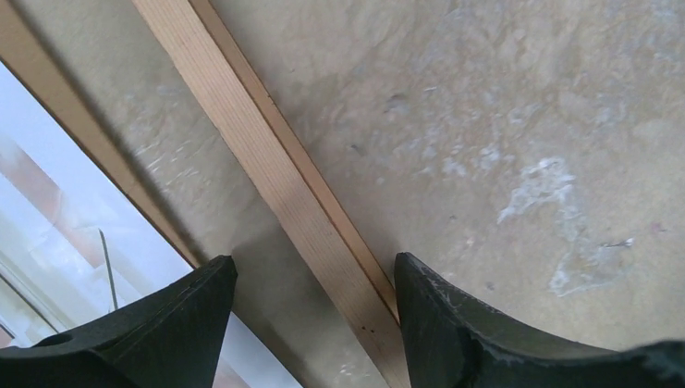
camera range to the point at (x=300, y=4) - 14cm.
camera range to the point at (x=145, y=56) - 14cm.
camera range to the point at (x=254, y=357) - 16cm.
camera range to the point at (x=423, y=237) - 15cm.
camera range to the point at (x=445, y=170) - 15cm.
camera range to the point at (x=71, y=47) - 14cm.
